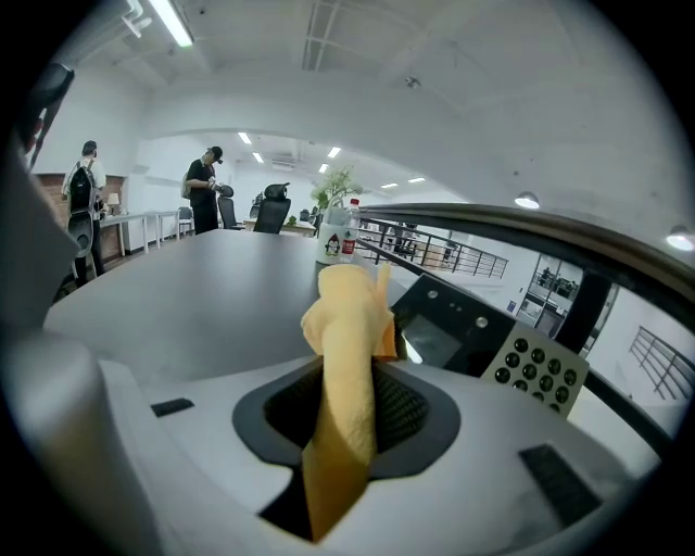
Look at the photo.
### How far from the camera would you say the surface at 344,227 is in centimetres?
~50.8 cm.

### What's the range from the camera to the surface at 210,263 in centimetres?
~36.8 cm.

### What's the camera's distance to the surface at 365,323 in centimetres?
~9.9 cm.

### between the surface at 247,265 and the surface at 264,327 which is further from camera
The surface at 247,265.

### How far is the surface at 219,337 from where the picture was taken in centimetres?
~16.9 cm.

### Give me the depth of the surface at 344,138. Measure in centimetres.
~229.7 cm.

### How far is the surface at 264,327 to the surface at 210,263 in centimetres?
~31.8 cm.

